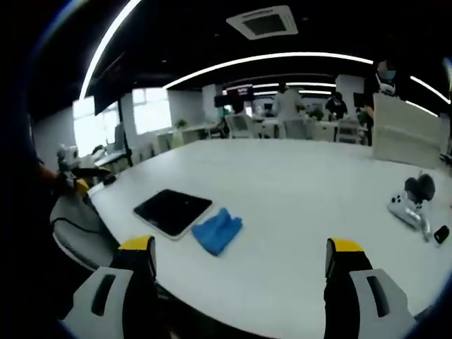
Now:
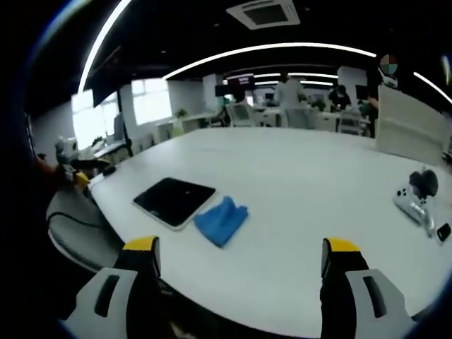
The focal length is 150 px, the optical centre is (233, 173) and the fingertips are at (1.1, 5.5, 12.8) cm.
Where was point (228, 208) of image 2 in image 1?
[224, 219]
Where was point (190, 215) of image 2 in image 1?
[188, 225]
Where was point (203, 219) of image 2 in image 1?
[200, 230]
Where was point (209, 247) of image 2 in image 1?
[205, 256]
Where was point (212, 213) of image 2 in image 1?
[209, 224]
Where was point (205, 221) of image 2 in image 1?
[202, 231]
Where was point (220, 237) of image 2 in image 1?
[216, 246]
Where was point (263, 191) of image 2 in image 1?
[259, 202]
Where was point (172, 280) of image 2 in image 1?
[168, 284]
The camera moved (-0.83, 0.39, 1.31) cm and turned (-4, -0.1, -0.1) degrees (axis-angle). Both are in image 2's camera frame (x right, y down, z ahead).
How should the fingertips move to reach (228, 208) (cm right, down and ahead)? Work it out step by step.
In image 1: (224, 219)
Lens distortion: small
With the camera's turn undone = (224, 219) rotated by (4, 0.1, 0.1) degrees = (224, 208)
Disparity in x = 224 - 228 = -4 px, too small to triangulate
Depth ≈ 30.1 cm
Right of the camera ≈ -1.1 cm
Down from the camera ≈ 7.2 cm
Offset = (right, down, depth) - fingertips = (-1.1, 7.2, 30.1) - (1.1, 5.5, 12.8) = (-2.2, 1.7, 17.3) cm
Between the fingers? no
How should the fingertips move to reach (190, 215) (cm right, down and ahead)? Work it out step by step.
In image 1: (188, 225)
Lens distortion: small
With the camera's turn undone = (188, 225) rotated by (4, 0.1, 0.1) degrees = (189, 213)
Disparity in y = 213 - 215 = -2 px, too small to triangulate
Depth ≈ 30.9 cm
Right of the camera ≈ -9.5 cm
Down from the camera ≈ 9.2 cm
Offset = (right, down, depth) - fingertips = (-9.5, 9.2, 30.9) - (1.1, 5.5, 12.8) = (-10.6, 3.7, 18.1) cm
Between the fingers? no
